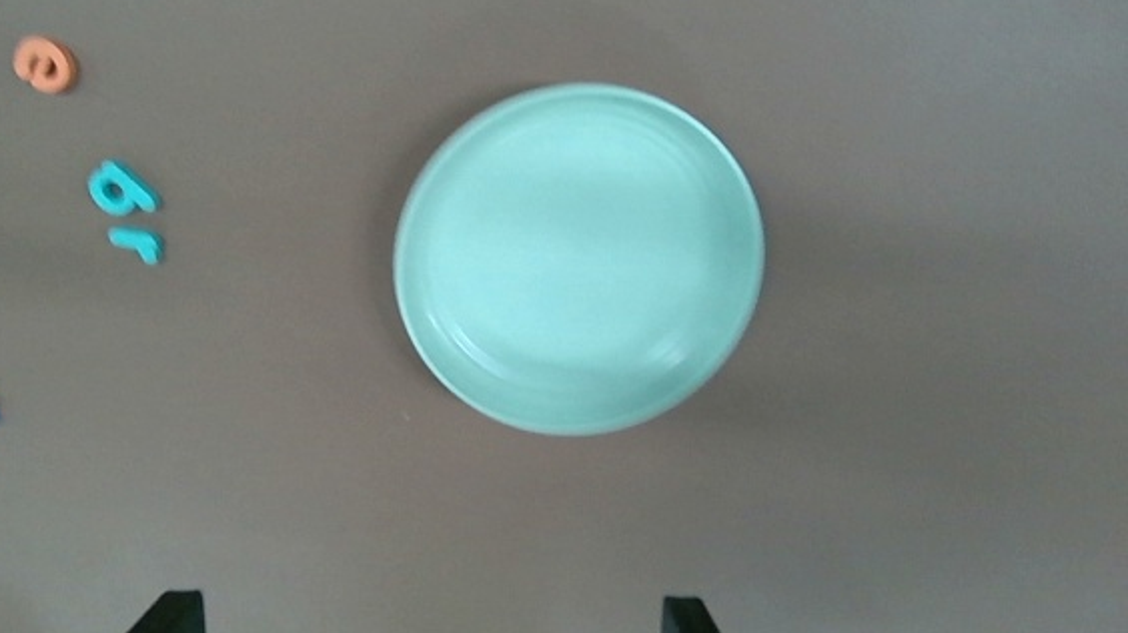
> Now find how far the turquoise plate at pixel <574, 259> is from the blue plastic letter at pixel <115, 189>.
25.5 cm
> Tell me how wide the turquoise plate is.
19.8 cm
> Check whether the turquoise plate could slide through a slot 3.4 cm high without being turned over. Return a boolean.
True
